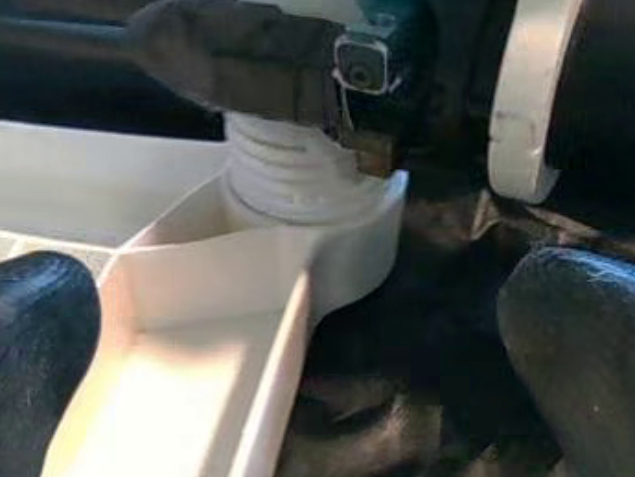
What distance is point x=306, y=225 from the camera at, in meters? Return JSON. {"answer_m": 0.189}
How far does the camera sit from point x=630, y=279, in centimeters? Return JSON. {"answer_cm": 8.5}
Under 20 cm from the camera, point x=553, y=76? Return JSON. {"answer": true}
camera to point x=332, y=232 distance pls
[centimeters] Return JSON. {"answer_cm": 18.8}
